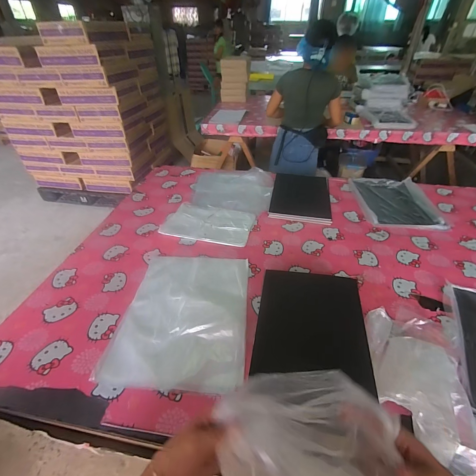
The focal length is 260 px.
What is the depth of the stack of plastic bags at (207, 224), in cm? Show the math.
Edge pixels: (167, 217), (251, 231)
True span ≈ 33.4 cm
Span in the image = √((251 - 167)² + (231 - 217)²) = 85 px
Depth = focal length × true span / span in the image = 260 × 33.4 / 85 = 102.2 cm
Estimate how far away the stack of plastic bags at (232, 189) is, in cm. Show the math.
Edge pixels: (193, 185), (270, 198)
True span ≈ 38.9 cm
Span in the image = √((270 - 193)² + (198 - 185)²) = 78 px
Depth = focal length × true span / span in the image = 260 × 38.9 / 78 = 129.7 cm
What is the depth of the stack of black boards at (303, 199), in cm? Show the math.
Edge pixels: (267, 211), (331, 211)
True span ≈ 28.6 cm
Span in the image = 331 - 267 = 64 px
Depth = focal length × true span / span in the image = 260 × 28.6 / 64 = 116.2 cm
